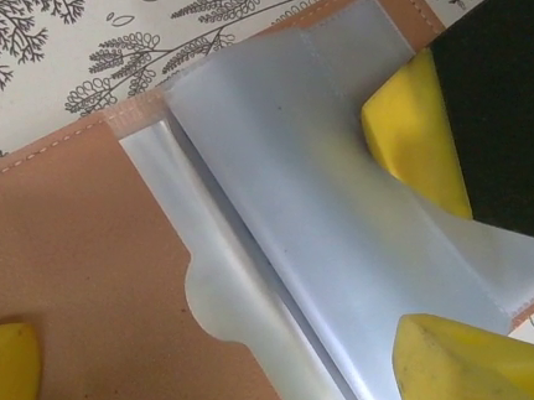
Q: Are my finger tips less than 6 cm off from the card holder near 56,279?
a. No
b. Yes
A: b
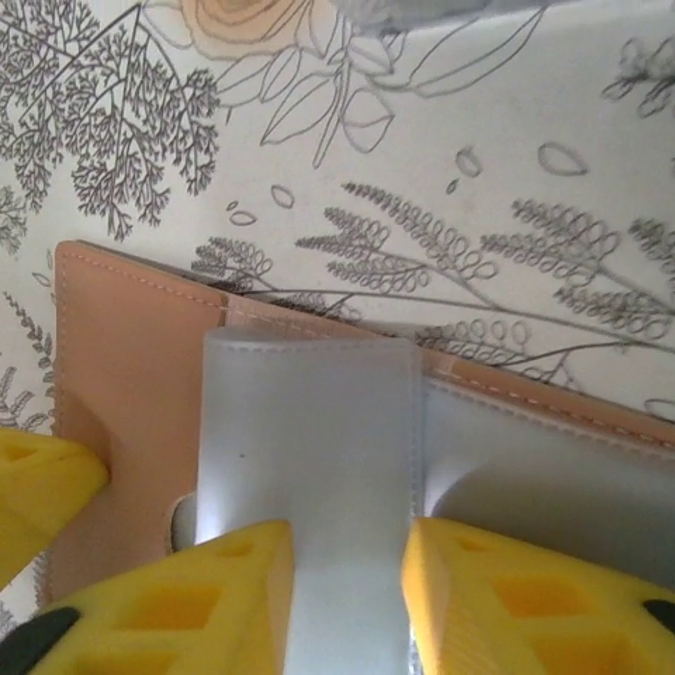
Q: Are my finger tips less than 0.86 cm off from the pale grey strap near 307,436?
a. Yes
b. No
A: b
